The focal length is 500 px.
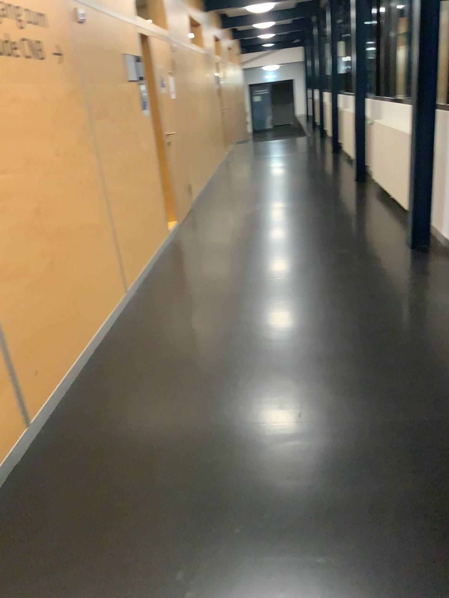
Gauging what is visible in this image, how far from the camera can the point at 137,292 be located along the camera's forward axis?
399 centimetres

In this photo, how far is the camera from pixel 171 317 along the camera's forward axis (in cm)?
344

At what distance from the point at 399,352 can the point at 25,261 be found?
1.98m

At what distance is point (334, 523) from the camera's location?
1.70m

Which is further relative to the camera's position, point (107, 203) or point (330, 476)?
point (107, 203)

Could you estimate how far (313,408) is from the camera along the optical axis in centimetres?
231

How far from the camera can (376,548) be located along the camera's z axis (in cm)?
159

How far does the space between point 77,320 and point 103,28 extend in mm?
2290

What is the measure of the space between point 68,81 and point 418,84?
2.57 metres

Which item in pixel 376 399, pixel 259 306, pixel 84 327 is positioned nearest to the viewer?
pixel 376 399

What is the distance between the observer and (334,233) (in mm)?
4801

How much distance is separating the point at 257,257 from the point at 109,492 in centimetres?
282

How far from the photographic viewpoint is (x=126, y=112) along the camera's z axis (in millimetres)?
4141

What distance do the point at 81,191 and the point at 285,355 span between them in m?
1.61

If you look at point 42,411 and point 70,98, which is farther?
point 70,98

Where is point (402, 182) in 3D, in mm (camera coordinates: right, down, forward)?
(1720, -1062, 4770)

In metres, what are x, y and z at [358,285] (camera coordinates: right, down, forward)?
(0.97, -0.05, 3.59)

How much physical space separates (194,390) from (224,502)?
2.59ft

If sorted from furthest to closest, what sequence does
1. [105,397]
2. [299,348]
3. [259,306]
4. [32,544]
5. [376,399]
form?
[259,306]
[299,348]
[105,397]
[376,399]
[32,544]

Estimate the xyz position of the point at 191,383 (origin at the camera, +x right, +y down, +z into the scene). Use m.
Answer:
(-0.17, 0.48, 2.63)

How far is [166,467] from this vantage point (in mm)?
2049

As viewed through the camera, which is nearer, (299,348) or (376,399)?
(376,399)

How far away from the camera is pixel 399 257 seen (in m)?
4.02
